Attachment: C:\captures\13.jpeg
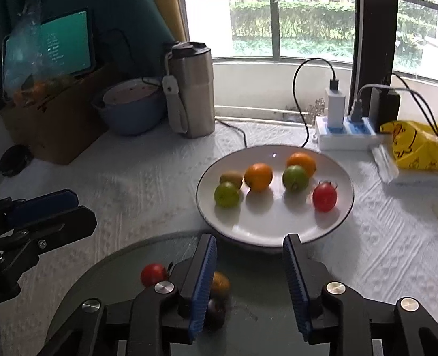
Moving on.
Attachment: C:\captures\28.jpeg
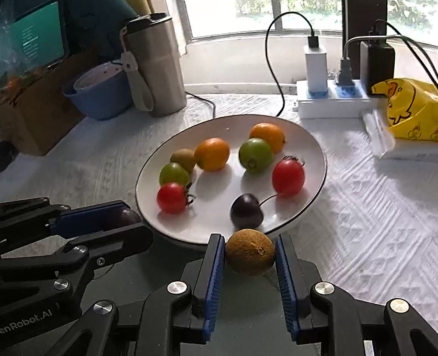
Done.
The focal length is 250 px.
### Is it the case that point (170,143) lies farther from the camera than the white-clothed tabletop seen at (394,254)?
yes

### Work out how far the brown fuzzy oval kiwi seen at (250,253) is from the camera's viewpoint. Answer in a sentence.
That's 11.2 cm.

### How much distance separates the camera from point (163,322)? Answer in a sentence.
Its depth is about 6.5 cm.

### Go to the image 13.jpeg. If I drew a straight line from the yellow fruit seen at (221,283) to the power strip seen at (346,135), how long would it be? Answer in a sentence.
It's about 28.8 cm.

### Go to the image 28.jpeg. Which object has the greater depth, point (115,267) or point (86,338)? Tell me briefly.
Looks like point (115,267).

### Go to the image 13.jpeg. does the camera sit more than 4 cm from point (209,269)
yes

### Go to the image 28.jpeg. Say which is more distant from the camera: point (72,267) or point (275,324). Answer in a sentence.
Point (275,324) is more distant.

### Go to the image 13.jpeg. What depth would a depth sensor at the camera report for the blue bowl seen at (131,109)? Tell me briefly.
About 42.2 cm from the camera.

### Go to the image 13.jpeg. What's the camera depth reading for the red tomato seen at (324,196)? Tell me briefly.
Estimated at 24.7 cm.

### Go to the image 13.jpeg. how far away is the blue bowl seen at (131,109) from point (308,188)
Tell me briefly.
32.9 cm

